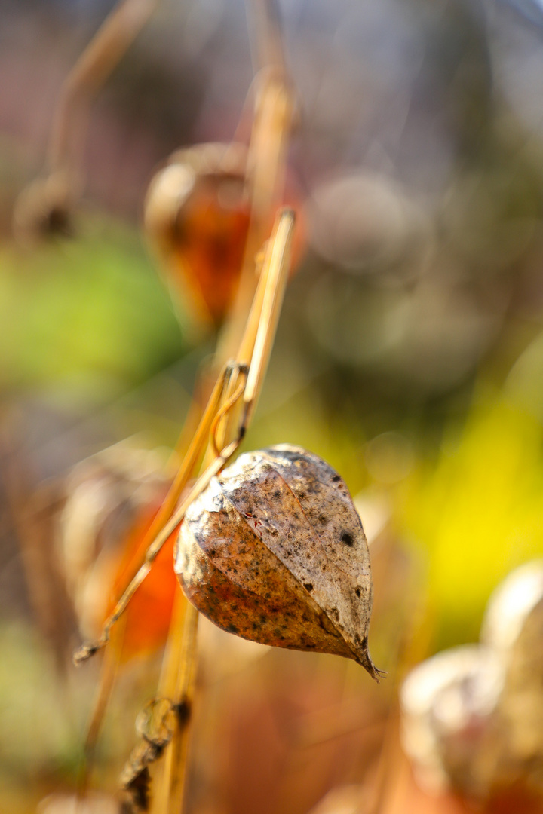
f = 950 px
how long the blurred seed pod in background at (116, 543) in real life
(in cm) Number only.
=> 5.5
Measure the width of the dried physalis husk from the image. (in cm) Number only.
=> 4.6
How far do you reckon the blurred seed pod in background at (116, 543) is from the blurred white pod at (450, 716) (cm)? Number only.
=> 9.7
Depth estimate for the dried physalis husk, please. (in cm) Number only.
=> 16.9
